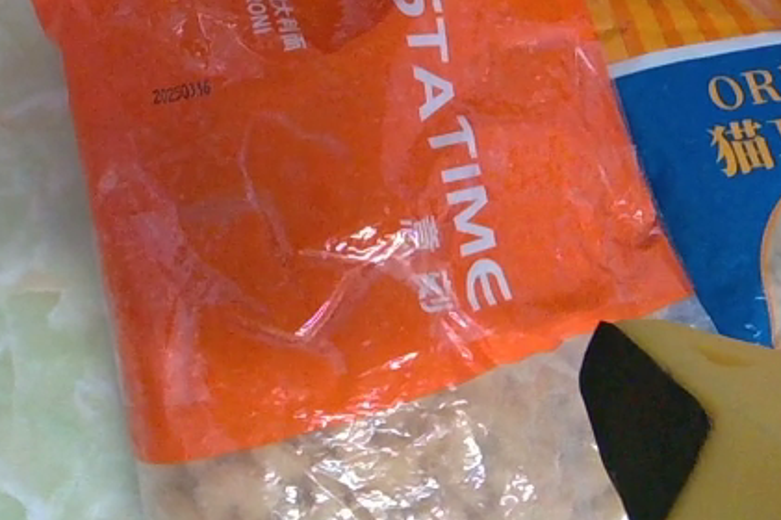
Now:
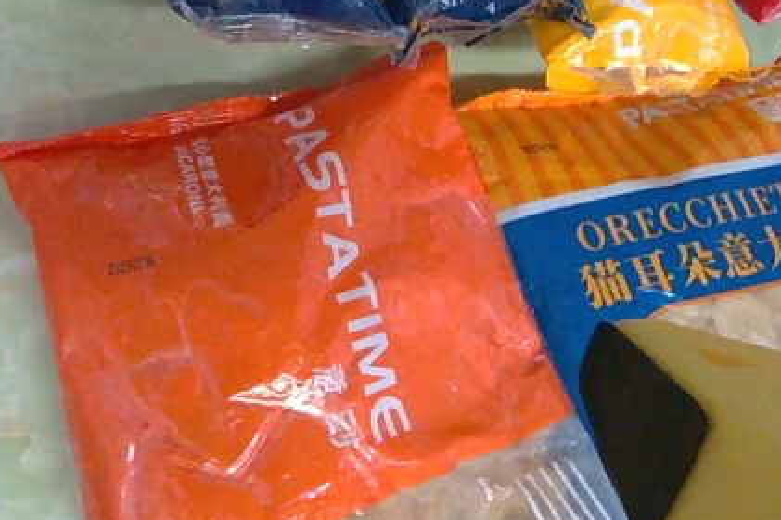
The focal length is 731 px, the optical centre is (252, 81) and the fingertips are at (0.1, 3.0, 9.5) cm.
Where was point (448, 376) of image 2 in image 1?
[553, 242]
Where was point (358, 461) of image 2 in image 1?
[452, 330]
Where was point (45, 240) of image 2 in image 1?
[78, 63]
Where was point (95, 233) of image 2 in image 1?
[138, 56]
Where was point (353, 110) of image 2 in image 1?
out of view
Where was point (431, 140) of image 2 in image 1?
out of view
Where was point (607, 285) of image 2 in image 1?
[744, 149]
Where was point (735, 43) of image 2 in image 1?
out of view
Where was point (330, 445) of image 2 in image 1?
[419, 310]
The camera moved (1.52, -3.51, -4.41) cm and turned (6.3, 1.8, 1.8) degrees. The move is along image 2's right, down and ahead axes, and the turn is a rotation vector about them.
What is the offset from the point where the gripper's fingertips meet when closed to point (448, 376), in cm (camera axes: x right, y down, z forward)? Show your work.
In image 1: (553, 242)
Lens distortion: small
Without the rotation = (553, 242) rotated by (-6.3, -1.8, -1.8) degrees = (541, 317)
Disparity in x = 541 − 448 = 93 px
Pixels from centre = 541 − 252 = 289 px
Depth = (focal length × move right − pixels from centre × move ahead) ÷ disparity = (731 × 1.52 − 289 × (-4.41)) ÷ 93 = (1111.12 − (-1274.49)) ÷ 93 = 2385.61 ÷ 93 = 25.7 cm
Right of the camera = (x − centre x) × depth ÷ focal length = (448 − 252) × 25.7 ÷ 731 = 6.9 cm
Down from the camera = (y − centre y) × depth ÷ focal length = (376 − 81) × 25.7 ÷ 731 = 10.4 cm
Offset = (right, down, depth) − fingertips = (6.9, 10.4, 25.7) − (0.1, 3.0, 9.5) = (6.8, 7.4, 16.2) cm
Is that point where the fingertips would close? no
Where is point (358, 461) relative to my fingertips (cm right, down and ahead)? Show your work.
In image 1: (452, 330)
Lens distortion: small
Without the rotation = (452, 330) rotated by (-6.3, -1.8, -1.8) degrees = (445, 415)
Disparity in x = 445 − 358 = 87 px
Pixels from centre = 445 − 252 = 193 px
Depth = (focal length × move right − pixels from centre × move ahead) ÷ disparity = (731 × 1.52 − 193 × (-4.41)) ÷ 87 = (1111.12 − (-851.13)) ÷ 87 = 1962.25 ÷ 87 = 22.6 cm
Right of the camera = (x − centre x) × depth ÷ focal length = (358 − 252) × 22.6 ÷ 731 = 3.3 cm
Down from the camera = (y − centre y) × depth ÷ focal length = (461 − 81) × 22.6 ÷ 731 = 11.7 cm
Offset = (right, down, depth) − fingertips = (3.3, 11.7, 22.6) − (0.1, 3.0, 9.5) = (3.2, 8.7, 13.1) cm
Is that point where the fingertips would close? no
